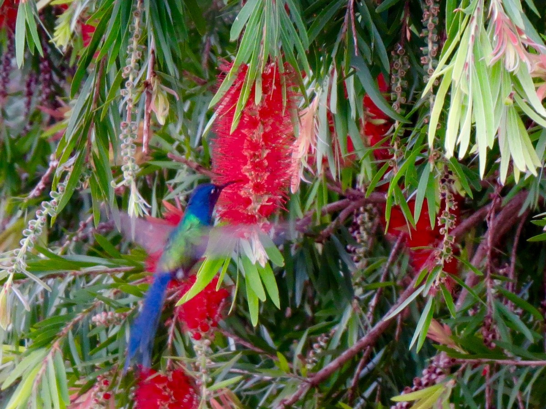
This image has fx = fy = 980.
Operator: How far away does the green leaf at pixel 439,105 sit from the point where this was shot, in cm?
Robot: The camera is 71.2 centimeters from the green leaf at pixel 439,105.
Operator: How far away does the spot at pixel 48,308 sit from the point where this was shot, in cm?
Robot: The camera is 105.7 centimeters from the spot at pixel 48,308.
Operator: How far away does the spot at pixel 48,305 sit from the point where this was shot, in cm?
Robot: The camera is 106.6 centimeters from the spot at pixel 48,305.
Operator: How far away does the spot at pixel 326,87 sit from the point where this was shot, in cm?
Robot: The camera is 91.9 centimeters from the spot at pixel 326,87.
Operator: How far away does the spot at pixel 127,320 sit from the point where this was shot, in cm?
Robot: The camera is 101.6 centimeters from the spot at pixel 127,320.
